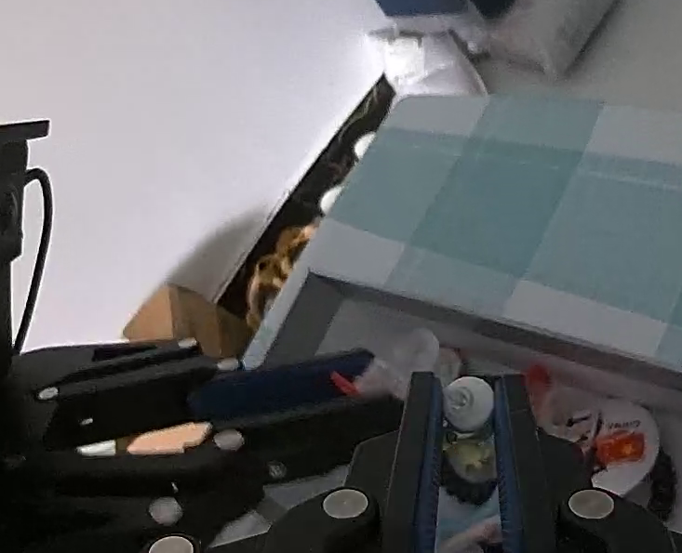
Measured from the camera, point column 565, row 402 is 19.2 cm away.
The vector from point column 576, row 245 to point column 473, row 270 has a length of 5.1 cm.
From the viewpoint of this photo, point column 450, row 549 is 19.6 cm away.
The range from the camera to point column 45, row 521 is 11.4 cm.
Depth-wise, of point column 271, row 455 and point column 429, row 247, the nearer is point column 271, row 455.
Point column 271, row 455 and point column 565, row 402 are 11.2 cm apart.
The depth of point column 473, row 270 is 26.2 cm.
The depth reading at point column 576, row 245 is 23.1 cm.
